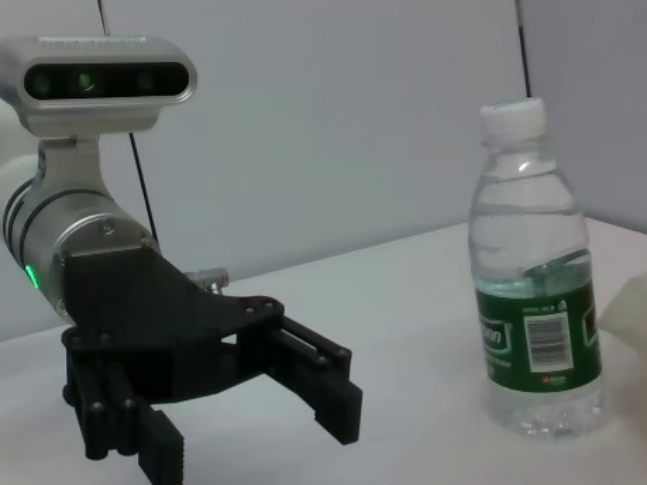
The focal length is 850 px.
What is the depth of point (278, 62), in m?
0.83
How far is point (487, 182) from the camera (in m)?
0.45
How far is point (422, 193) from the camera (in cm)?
88.7
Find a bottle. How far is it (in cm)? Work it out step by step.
Position in the image: (536, 295)
Edge pixels: (509, 103), (554, 435)
Size in the image = √((554 - 509)² + (435 - 103)²) = 335 px
Physical size ≈ 17.9 cm
Distance = focal length · physical size / size in the image = 850 · 17.9 / 335 = 45.4 cm
